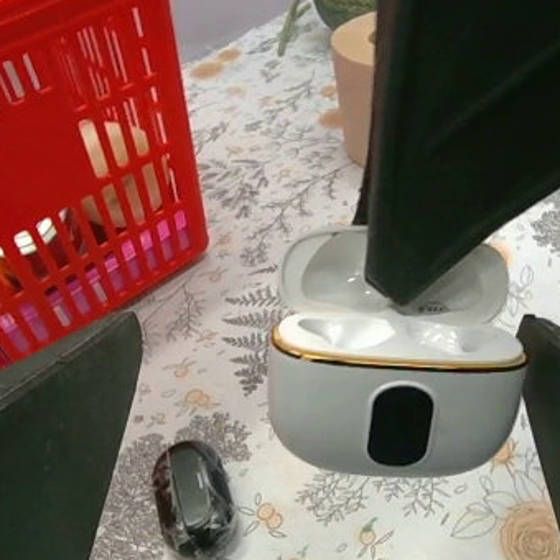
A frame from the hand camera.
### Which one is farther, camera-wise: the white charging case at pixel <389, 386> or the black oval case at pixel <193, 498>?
The black oval case.

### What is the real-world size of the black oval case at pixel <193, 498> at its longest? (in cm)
6.4 cm.

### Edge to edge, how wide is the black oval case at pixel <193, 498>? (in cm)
3.9 cm.

